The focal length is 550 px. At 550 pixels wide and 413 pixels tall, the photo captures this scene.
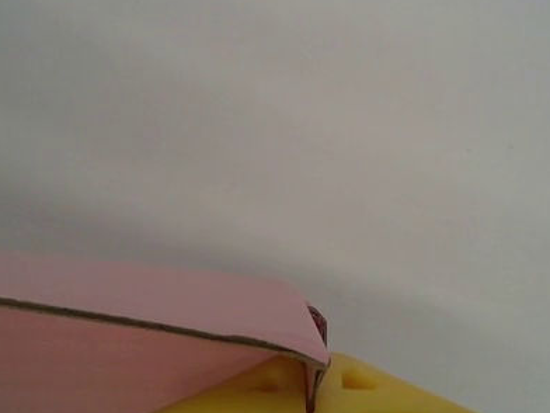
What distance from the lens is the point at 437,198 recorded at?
0.834ft

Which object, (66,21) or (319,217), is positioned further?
(66,21)

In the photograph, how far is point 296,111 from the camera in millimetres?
269

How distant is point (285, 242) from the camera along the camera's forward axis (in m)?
0.231

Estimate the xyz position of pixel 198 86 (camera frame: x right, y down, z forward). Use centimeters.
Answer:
(-3.7, -5.9, 26.8)

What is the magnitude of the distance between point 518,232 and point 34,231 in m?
0.209

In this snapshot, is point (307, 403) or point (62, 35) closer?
point (307, 403)

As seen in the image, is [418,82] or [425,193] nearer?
[425,193]

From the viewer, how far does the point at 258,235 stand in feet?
0.756

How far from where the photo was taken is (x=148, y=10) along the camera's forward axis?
0.290 m

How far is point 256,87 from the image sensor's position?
273 mm

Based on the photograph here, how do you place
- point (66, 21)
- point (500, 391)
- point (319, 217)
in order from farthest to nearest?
point (66, 21) > point (319, 217) > point (500, 391)

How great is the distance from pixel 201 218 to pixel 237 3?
5.52 inches

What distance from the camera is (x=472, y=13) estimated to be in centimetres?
33.3

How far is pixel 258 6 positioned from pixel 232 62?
4.9cm

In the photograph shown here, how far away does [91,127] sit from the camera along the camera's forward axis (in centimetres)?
24.7

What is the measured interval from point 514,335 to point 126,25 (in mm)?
236

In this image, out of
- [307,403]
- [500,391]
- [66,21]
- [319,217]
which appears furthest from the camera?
[66,21]

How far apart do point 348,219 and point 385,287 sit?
0.034m

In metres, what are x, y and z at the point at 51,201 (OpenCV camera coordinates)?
(-0.090, -0.002, 0.225)

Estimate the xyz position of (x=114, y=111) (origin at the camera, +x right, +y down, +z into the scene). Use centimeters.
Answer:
(-7.4, -4.4, 25.3)

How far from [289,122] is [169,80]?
0.205 ft

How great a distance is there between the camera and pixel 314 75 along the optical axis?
0.931 feet
